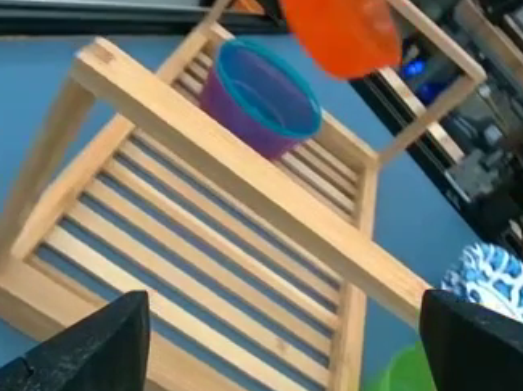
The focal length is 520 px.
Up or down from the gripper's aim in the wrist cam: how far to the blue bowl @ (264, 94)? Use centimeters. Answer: Up 0.2 cm
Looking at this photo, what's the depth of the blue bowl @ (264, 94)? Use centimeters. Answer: Approx. 49.7 cm
